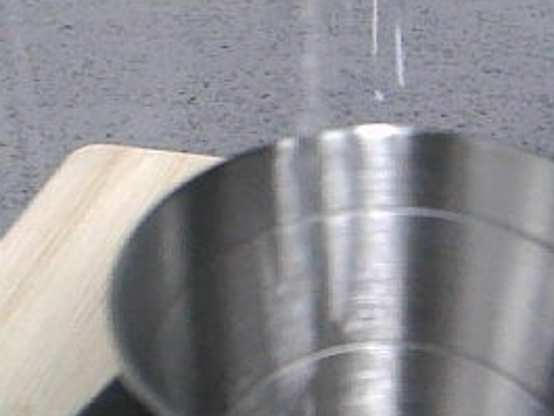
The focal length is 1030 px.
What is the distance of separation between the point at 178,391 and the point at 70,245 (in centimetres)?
18.3

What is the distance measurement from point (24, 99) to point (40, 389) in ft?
0.57

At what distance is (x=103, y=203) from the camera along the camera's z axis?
30.6cm

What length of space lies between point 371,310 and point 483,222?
0.02 m

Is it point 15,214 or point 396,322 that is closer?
point 396,322

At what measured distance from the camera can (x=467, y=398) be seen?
0.435 ft

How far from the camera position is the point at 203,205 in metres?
0.12

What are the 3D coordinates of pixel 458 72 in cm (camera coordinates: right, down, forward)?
(7.4, -5.5, 41.3)

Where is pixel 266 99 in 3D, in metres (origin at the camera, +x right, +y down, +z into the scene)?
(-0.004, -0.041, 0.395)

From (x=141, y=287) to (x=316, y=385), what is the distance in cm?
3.7

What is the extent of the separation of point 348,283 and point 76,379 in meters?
0.14

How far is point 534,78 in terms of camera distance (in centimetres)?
41.0

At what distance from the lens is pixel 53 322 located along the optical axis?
266 mm

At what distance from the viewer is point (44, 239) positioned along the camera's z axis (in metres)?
0.29

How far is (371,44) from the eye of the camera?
43.4 centimetres

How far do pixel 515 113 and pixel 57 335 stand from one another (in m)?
0.20

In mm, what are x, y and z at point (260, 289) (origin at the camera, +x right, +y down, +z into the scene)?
(-2, 9, 121)

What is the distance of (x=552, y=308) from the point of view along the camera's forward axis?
121 mm

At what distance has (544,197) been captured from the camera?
12.0 cm
